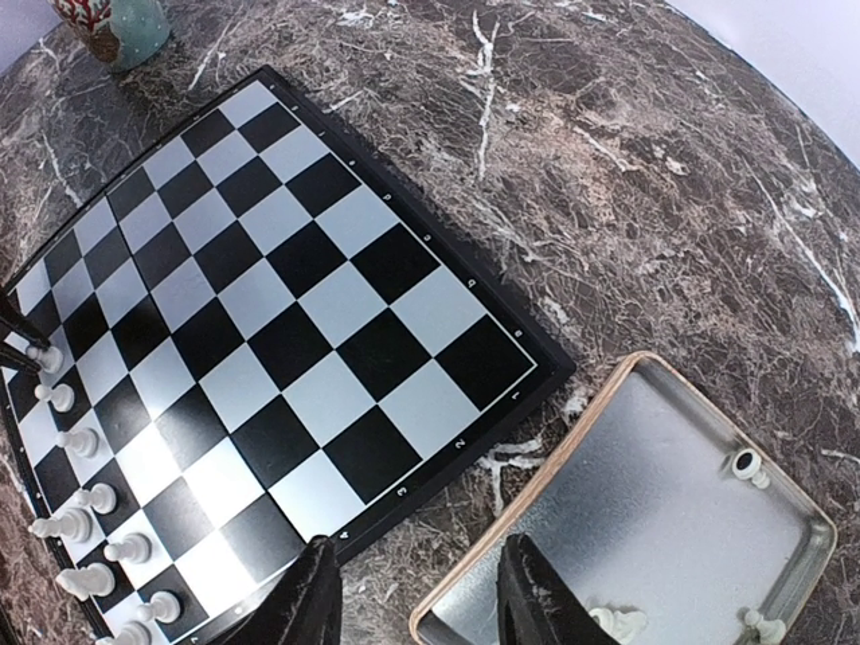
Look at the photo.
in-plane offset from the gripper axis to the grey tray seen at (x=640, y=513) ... right 0.104 m, then down 0.074 m
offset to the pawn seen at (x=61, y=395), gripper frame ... left 0.197 m, then down 0.035 m, then forward 0.100 m
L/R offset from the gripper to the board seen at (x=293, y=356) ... left 0.058 m
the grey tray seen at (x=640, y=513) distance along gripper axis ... 0.068 m
